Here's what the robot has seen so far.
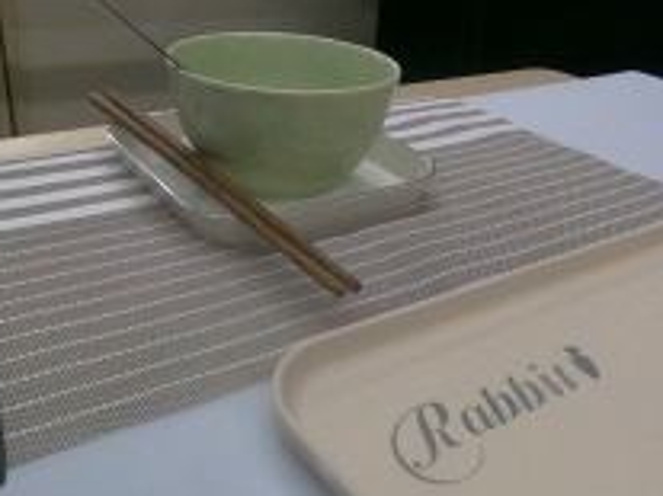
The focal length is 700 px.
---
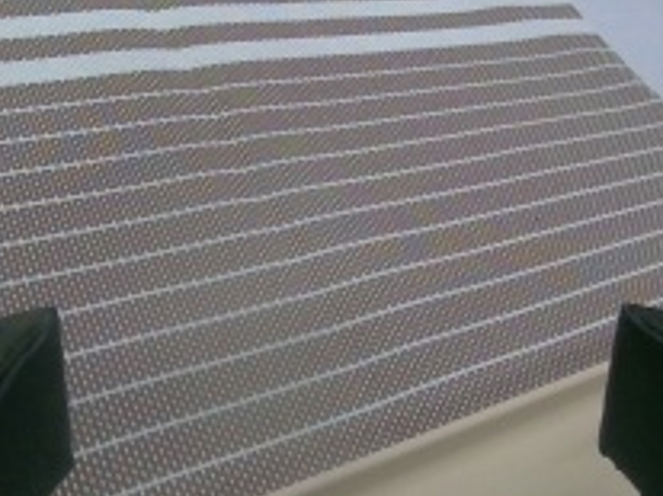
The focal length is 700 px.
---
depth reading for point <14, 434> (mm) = 77
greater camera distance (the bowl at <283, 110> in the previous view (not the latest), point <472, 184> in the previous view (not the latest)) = point <472, 184> in the previous view (not the latest)
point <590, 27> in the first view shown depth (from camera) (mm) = 1449
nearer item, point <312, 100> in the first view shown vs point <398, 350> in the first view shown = point <398, 350> in the first view shown
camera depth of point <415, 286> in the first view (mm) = 314
